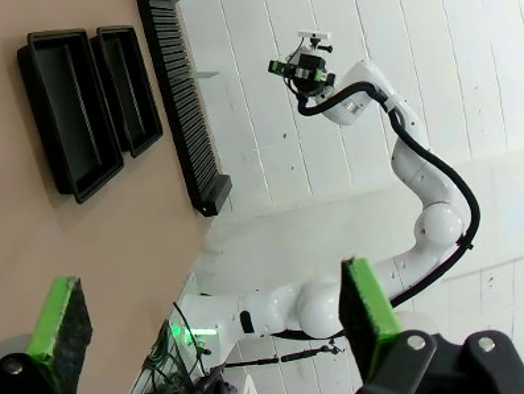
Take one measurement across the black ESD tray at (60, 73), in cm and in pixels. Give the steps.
Physical size ~ 18.9 cm
Edges: (48, 32), (94, 192)
Size in pixels = sqrt((94 - 48)**2 + (192 - 32)**2) = 166 px
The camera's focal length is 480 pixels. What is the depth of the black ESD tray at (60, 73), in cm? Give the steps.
Distance = focal length * physical size / size in pixels = 480 * 18.9 / 166 = 54.7 cm
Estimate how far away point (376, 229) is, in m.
2.029
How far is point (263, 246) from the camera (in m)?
2.137
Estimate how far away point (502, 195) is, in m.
1.954
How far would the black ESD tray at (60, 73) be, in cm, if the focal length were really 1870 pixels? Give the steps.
Distance = focal length * physical size / size in pixels = 1870 * 18.9 / 166 = 212.9 cm
